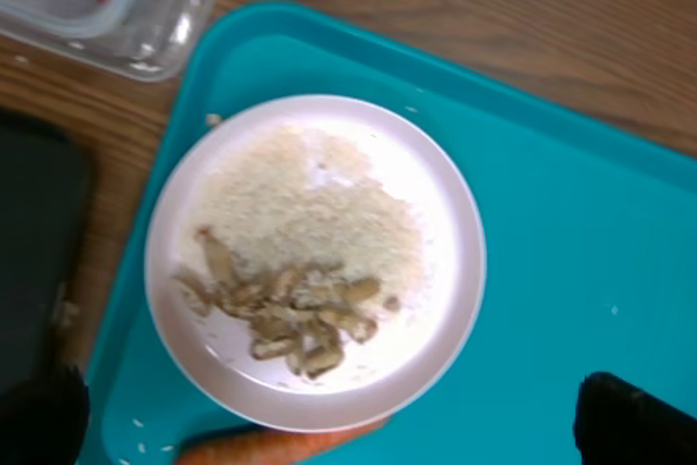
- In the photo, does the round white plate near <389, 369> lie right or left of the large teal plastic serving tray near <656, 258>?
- left
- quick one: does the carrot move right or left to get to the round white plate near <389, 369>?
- right
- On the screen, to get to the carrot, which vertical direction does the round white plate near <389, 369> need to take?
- down
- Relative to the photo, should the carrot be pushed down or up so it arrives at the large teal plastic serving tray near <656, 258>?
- up
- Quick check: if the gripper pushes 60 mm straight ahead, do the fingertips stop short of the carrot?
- yes
